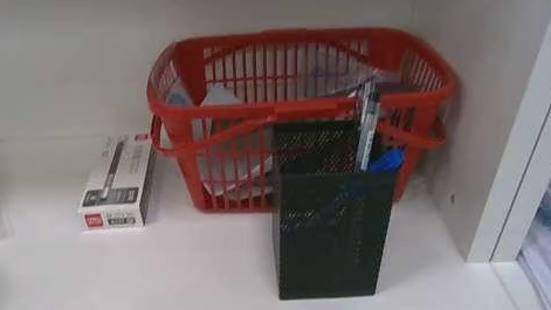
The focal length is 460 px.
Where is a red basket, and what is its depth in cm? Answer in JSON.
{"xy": [283, 75], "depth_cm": 49.9}
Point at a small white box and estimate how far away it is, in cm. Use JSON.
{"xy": [117, 190], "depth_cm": 43.3}
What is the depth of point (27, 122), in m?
0.558
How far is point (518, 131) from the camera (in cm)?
29.1
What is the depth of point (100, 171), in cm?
46.0
